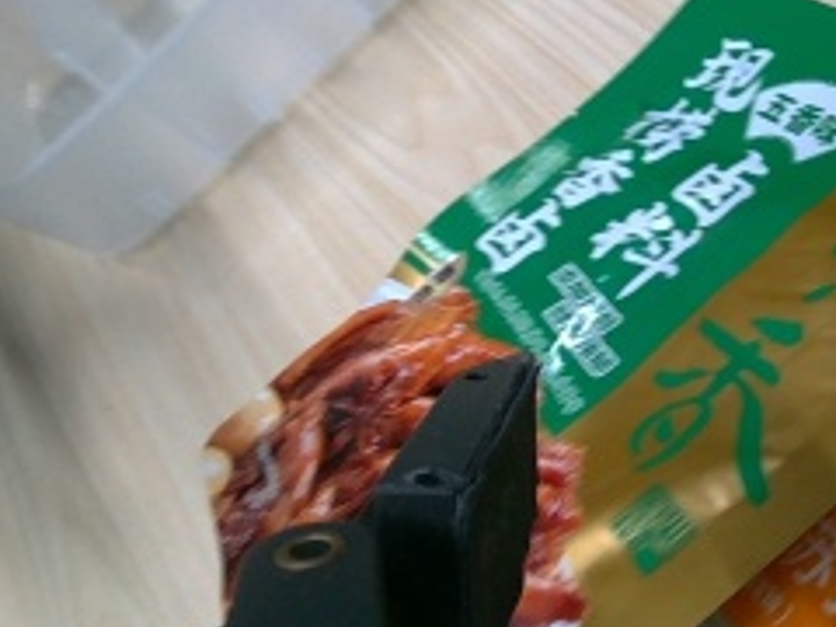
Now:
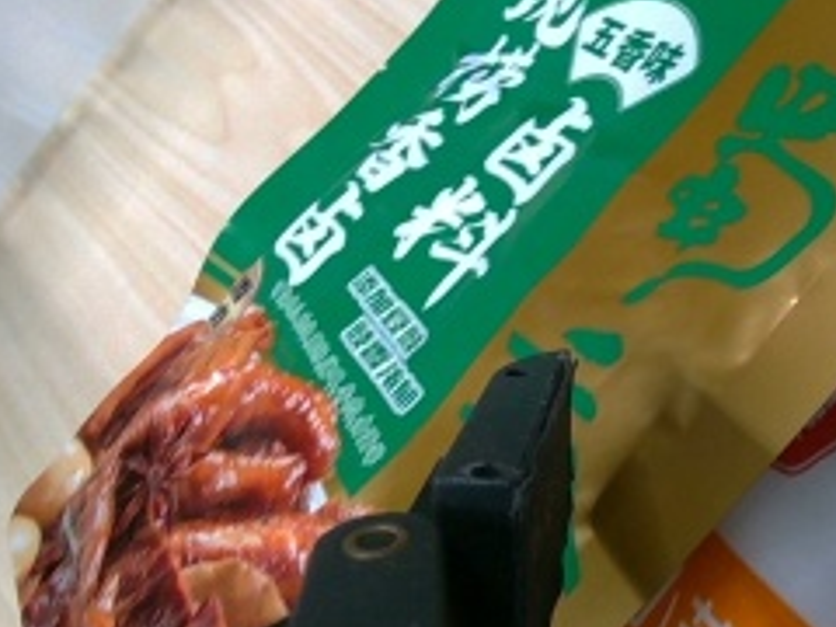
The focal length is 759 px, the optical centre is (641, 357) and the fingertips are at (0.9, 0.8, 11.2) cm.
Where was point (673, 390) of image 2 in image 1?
out of view
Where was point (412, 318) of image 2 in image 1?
[607, 305]
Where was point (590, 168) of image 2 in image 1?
[768, 203]
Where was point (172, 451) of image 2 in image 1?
[380, 395]
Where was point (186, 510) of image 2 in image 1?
[397, 440]
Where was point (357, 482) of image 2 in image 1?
[559, 425]
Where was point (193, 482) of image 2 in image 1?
[402, 419]
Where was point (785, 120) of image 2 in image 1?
out of view
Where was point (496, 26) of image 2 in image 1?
[677, 91]
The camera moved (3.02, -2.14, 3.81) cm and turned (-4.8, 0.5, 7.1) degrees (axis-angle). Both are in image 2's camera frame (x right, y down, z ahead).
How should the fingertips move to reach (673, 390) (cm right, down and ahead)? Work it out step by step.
Match in image 1: out of view, so can't triangulate
Depth ≈ 10.9 cm
Right of the camera = (x - centre x) × depth / focal length = (673 - 641) × 10.9 / 759 = 0.5 cm
Down from the camera = (y - centre y) × depth / focal length = (390 - 357) × 10.9 / 759 = 0.5 cm
Offset = (right, down, depth) - fingertips = (0.5, 0.5, 10.9) - (0.9, 0.8, 11.2) = (-0.4, -0.3, -0.3) cm
Between the fingers? yes
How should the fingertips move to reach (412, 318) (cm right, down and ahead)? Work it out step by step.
Match in image 1: (607, 305)
Lens distortion: small
Corrected for the turn = (607, 305) rotated by (4.8, -0.5, -7.1) degrees = (590, 246)
Parallax in x = 590 - 412 = 178 px
Pixels from centre = 590 - 641 = -51 px
Depth = (focal length × move right - pixels from centre × move ahead) / parallax = (759 × 3.02 - (-51) × 3.81) / 178 = (2292.18 - (-194.31)) / 178 = 2486.49 / 178 = 14.0 cm
Right of the camera = (x - centre x) × depth / focal length = (412 - 641) × 14.0 / 759 = -4.2 cm
Down from the camera = (y - centre y) × depth / focal length = (318 - 357) × 14.0 / 759 = -0.7 cm
Offset = (right, down, depth) - fingertips = (-4.2, -0.7, 14.0) - (0.9, 0.8, 11.2) = (-5.1, -1.5, 2.8) cm
Between the fingers? no
